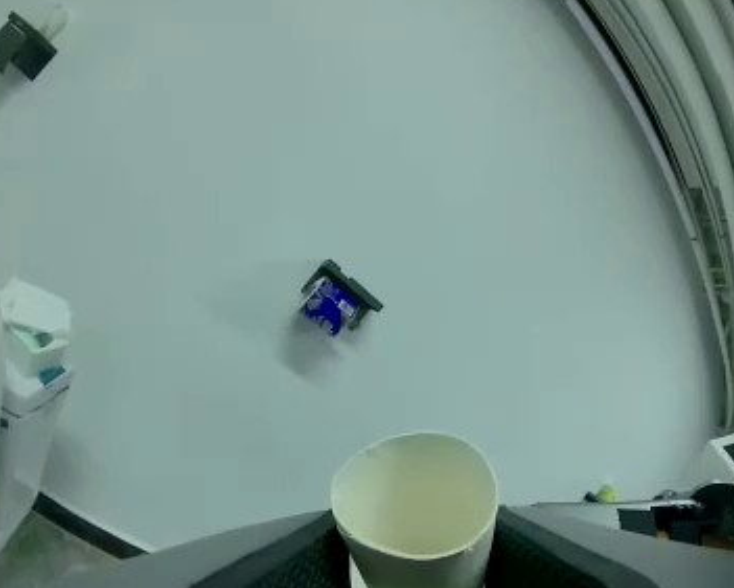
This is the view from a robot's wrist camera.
need distance the bare cardboard tube near (419, 563) to the point at (459, 317)
Report lengths in m. Digits only.
0.904
Could you figure out which of the bare cardboard tube near (419, 563) and the point at (459, 317) is farther away?
point at (459, 317)
From the camera, how far is the point at (377, 369)? Report lengths in m. Digits only.
0.866
what is distance of the point at (492, 164) to the camera
Report lengths in m. Digits only.
0.931
